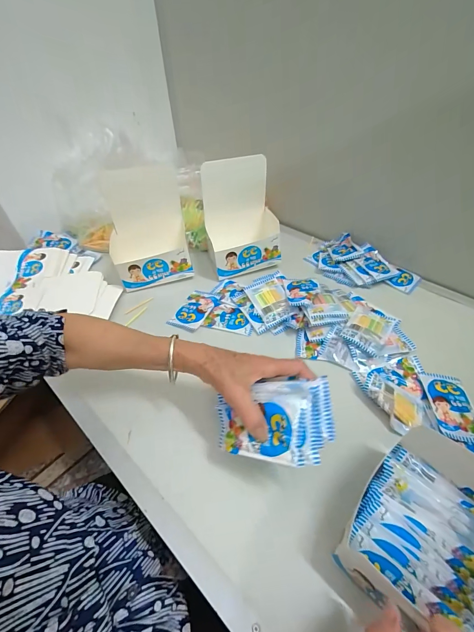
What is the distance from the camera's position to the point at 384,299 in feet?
1.906

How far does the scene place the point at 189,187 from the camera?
74.0 cm

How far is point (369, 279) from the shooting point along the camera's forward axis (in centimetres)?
59.4

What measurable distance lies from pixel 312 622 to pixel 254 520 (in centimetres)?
9.4

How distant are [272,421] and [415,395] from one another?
0.248m

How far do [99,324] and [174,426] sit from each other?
0.170 metres

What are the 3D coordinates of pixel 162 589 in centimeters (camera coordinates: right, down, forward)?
(-8.7, 31.9, 33.0)

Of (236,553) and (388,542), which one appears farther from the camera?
(236,553)

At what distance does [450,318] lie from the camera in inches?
21.71

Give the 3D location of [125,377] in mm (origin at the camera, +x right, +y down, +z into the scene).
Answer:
(-179, 100, 461)

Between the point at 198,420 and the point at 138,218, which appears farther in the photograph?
the point at 138,218

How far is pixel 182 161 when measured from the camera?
808mm

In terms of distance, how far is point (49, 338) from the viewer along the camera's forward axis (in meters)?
0.332

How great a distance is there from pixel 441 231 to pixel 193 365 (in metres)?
0.588

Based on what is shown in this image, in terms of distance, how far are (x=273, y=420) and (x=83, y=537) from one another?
8.98 inches

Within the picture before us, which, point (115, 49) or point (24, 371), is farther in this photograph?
point (115, 49)

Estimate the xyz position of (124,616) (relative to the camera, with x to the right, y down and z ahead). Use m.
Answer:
(-0.115, 0.309, 0.289)

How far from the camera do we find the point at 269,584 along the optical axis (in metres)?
0.286

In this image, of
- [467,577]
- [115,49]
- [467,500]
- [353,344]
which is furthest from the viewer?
[115,49]

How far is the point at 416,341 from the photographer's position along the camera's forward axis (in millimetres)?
533

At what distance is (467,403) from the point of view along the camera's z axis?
405mm

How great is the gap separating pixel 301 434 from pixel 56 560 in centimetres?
23.9

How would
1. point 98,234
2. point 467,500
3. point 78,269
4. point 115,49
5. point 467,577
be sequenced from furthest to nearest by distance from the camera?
point 98,234, point 78,269, point 115,49, point 467,500, point 467,577
